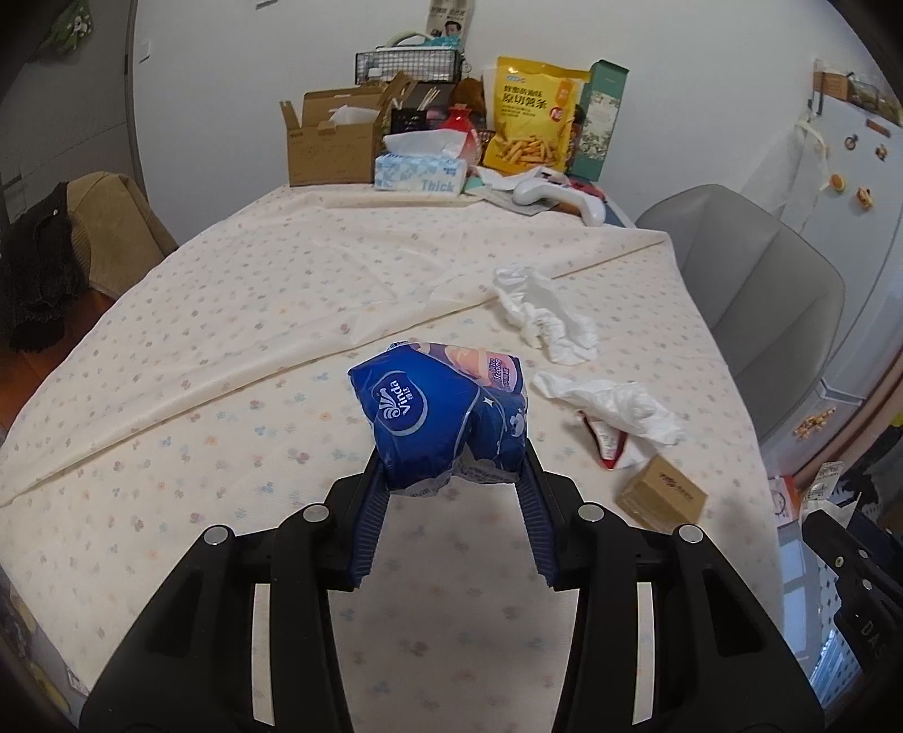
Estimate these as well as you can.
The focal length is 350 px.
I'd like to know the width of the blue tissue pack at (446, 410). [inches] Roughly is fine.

2 inches

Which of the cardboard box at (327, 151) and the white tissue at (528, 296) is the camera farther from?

the cardboard box

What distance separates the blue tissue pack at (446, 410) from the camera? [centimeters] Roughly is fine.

10 centimeters

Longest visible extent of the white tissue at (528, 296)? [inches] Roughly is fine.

4 inches

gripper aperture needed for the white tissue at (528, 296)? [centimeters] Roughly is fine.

4 centimeters

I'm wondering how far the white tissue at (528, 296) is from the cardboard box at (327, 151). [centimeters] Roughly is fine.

48 centimeters

